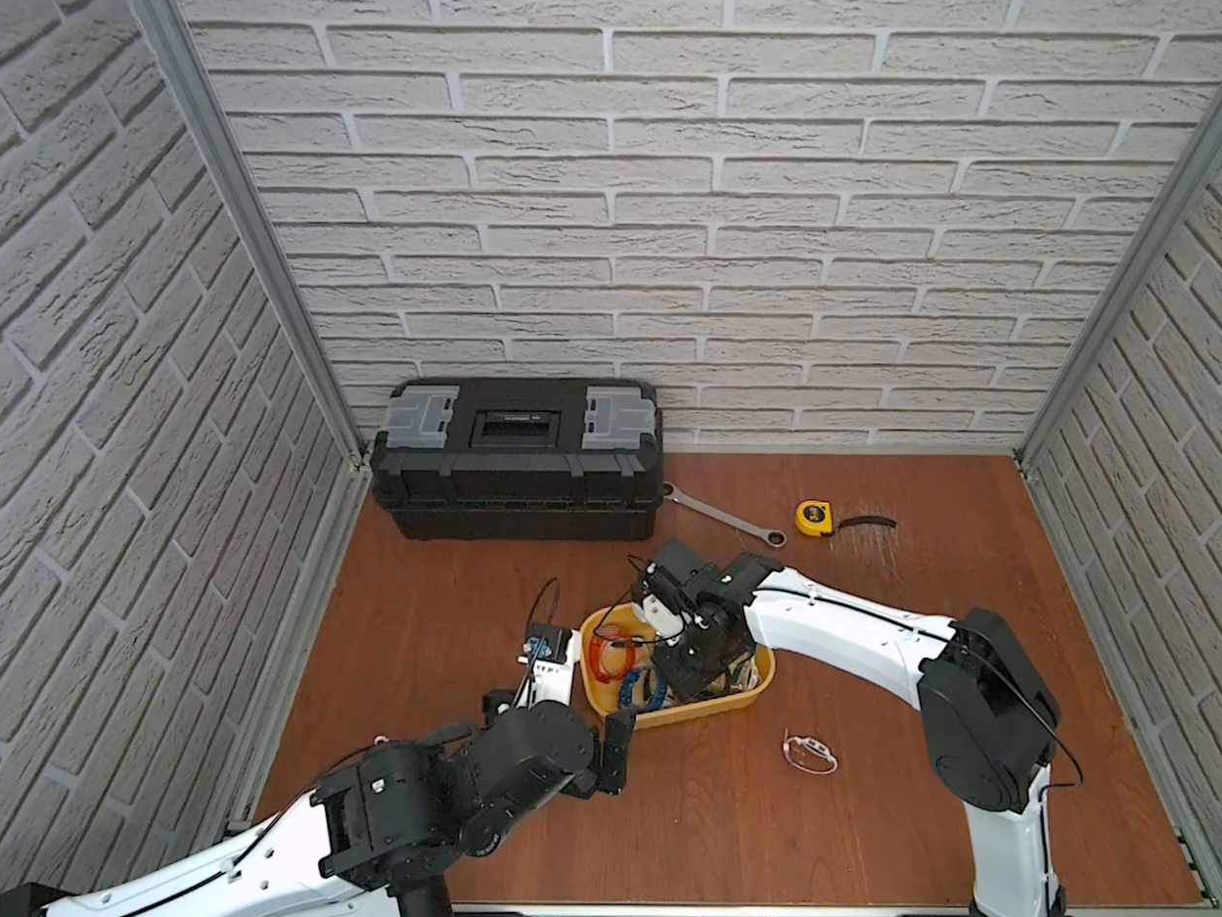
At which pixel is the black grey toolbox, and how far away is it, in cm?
(531, 458), 97.6 cm
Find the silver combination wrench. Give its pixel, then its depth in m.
(776, 538), 1.110 m
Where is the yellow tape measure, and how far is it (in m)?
(813, 517), 1.109 m
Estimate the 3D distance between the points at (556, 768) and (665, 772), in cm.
43.9
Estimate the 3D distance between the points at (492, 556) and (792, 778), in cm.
54.5
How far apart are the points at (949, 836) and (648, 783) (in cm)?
36.2
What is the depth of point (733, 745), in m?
0.91
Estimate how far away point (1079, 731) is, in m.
0.92
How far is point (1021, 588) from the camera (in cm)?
106.1
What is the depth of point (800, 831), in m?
0.84
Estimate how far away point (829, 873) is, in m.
0.81
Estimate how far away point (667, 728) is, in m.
0.91
